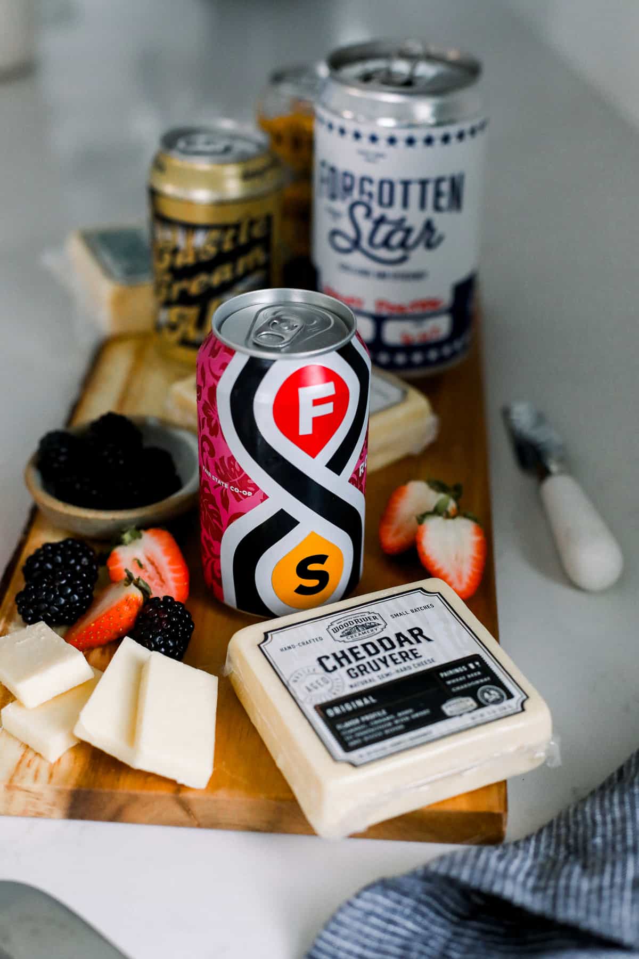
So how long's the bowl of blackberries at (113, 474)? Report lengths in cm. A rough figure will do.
7 cm

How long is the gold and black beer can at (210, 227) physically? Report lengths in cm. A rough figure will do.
12 cm

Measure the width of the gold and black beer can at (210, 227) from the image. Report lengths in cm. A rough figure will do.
7 cm

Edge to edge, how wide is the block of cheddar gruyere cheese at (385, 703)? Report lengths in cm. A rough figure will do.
9 cm

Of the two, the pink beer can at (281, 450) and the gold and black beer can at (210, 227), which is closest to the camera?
the pink beer can

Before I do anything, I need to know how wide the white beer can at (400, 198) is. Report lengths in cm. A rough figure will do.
8 cm

